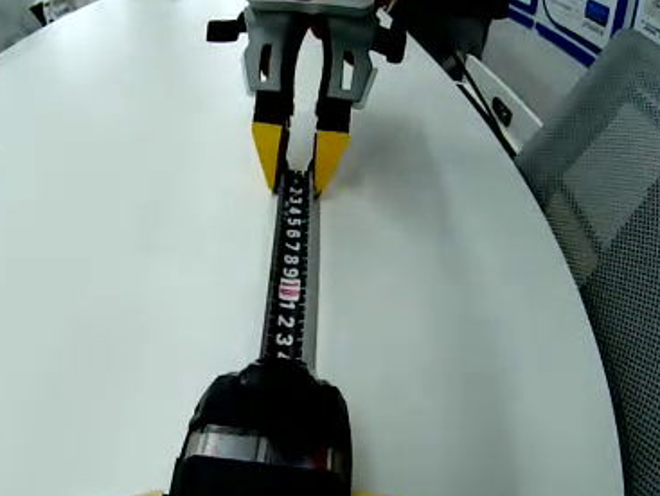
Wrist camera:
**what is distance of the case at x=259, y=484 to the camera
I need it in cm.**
Approximately 7.7 cm

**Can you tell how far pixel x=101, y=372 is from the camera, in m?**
Approximately 0.162 m

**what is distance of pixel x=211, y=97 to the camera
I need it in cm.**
Approximately 37.2 cm

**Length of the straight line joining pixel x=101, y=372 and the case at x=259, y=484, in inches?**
Approximately 5.2 in

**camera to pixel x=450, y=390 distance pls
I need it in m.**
Approximately 0.178 m

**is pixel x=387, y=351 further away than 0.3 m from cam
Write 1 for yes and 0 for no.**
0

